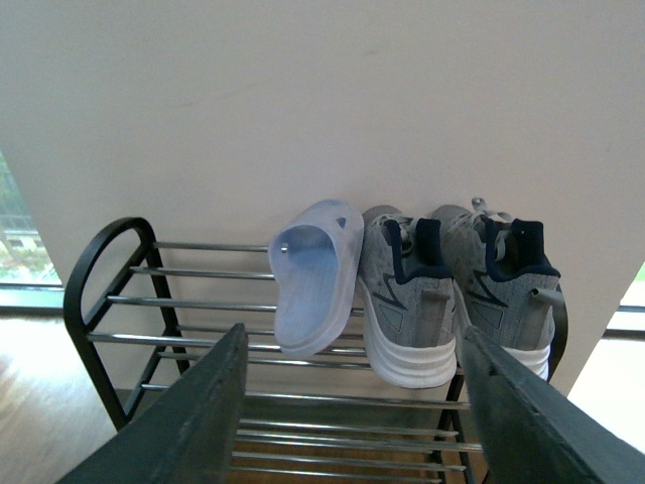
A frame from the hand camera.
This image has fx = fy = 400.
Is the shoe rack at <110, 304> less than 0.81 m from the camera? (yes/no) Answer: Yes
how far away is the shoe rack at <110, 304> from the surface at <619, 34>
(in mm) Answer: 649 mm
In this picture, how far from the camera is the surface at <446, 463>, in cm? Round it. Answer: 75 cm
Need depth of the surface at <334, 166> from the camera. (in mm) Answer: 523 mm
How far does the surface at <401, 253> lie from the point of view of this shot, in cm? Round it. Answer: 37 cm
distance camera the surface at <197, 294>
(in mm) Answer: 656 mm
